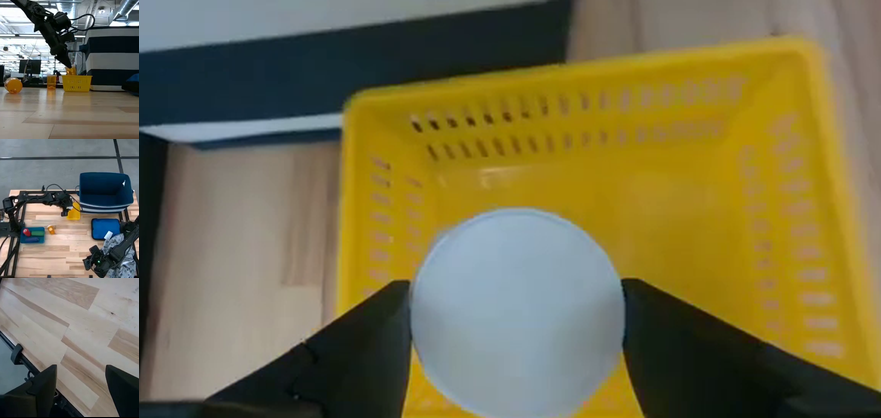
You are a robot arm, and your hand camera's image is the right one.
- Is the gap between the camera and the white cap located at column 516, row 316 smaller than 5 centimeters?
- No.
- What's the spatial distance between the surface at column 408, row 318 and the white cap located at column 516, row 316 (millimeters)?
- Roughly 22 millimeters.
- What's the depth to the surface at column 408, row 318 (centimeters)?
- Roughly 9.8 centimeters.
